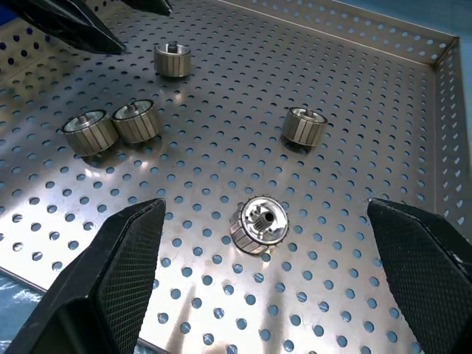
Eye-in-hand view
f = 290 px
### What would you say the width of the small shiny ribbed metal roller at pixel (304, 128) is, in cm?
3.3 cm

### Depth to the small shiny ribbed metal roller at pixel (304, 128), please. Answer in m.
0.235 m

